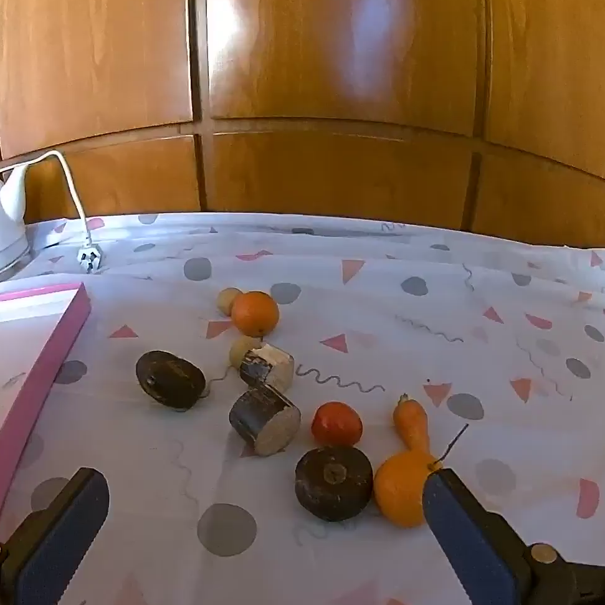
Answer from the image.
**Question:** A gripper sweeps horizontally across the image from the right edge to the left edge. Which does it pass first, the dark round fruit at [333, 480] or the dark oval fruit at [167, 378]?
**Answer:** the dark round fruit

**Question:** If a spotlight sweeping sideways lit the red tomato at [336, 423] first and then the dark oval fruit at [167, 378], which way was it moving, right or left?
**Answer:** left

